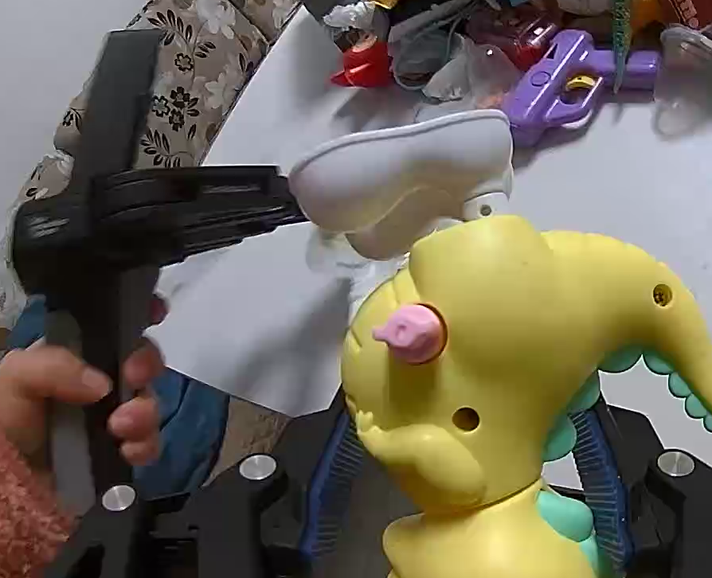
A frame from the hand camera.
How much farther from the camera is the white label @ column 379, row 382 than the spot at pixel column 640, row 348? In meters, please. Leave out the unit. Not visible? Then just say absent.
absent
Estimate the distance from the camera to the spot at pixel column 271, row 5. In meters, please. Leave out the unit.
1.640
